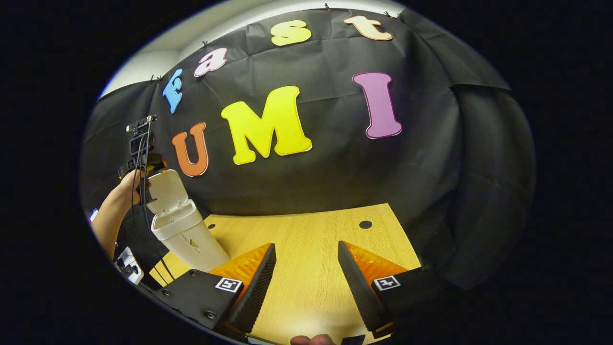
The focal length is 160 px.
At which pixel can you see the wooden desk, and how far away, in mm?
(311, 249), 488 mm

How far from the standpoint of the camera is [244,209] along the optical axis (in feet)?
2.399

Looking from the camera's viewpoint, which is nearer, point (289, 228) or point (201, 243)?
point (201, 243)

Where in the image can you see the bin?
[189,242]

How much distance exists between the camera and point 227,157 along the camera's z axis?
60.2 cm

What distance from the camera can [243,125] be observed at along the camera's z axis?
537 mm

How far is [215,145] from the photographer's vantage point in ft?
1.934

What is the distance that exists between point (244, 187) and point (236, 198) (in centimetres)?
9.8

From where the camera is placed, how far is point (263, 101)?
1.658 feet

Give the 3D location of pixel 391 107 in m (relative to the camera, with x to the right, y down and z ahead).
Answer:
(0.310, -0.292, 0.446)

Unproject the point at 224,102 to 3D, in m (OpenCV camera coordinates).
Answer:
(-0.366, -0.372, 0.530)

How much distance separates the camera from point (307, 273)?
0.385m

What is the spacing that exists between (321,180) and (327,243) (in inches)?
10.81

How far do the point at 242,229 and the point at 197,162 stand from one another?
1.466ft

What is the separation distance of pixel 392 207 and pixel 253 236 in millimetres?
655

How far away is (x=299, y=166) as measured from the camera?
0.573m

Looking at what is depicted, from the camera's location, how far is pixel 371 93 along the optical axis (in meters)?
0.439

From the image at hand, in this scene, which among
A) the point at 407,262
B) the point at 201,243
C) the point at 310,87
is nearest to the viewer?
the point at 407,262

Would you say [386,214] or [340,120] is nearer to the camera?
[340,120]
